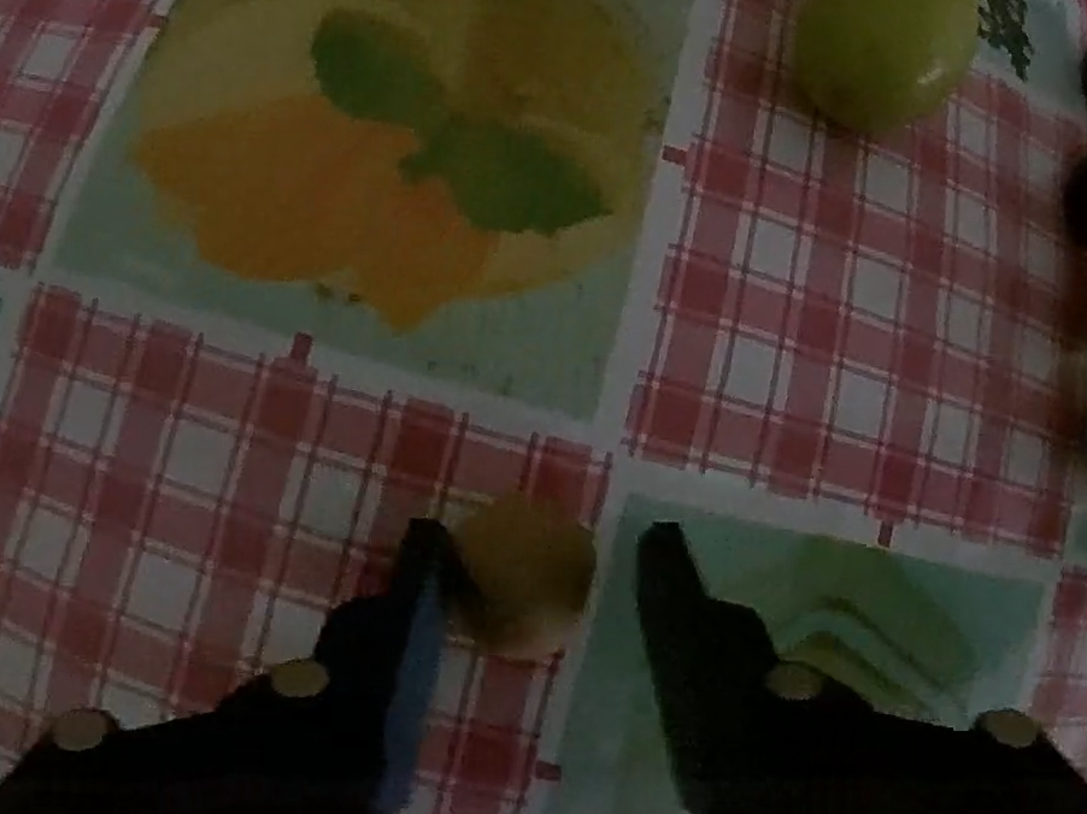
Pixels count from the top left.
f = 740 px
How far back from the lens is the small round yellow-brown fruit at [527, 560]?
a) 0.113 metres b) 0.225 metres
a) 0.113 metres
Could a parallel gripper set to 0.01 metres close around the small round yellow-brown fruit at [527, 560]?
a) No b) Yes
a) No
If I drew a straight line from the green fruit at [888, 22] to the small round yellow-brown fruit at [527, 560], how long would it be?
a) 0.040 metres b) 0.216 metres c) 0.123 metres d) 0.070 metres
c) 0.123 metres
